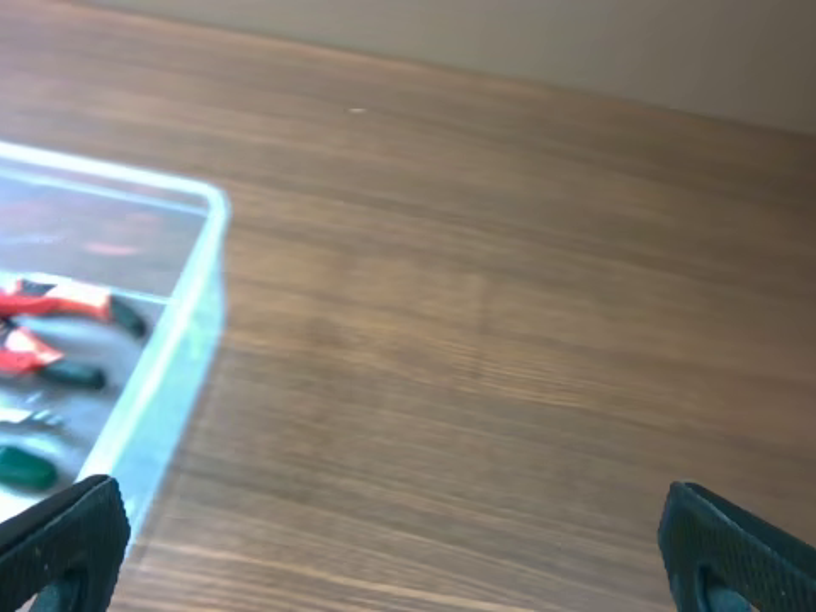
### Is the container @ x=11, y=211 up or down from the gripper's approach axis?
Move down.

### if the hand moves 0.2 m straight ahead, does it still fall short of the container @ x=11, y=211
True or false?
True

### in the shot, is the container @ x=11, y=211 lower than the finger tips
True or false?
False.

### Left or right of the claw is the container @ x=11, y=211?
Left, judging by the image.

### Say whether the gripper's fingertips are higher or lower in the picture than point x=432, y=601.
The gripper's fingertips are higher in the picture.

